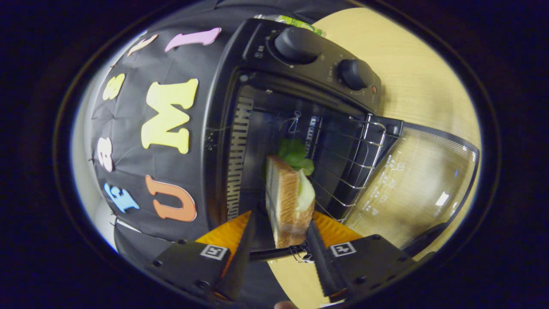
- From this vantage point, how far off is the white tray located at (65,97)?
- No white tray in view, so I can't say.
- distance from camera to the black toaster oven located at (253,56)?
- 6.5 cm.
- What's the depth to the surface at (229,71)?
- 6.7 cm.
- Which object lies further away from the lens, the surface at (303,207) or the surface at (282,74)?
- The surface at (303,207).
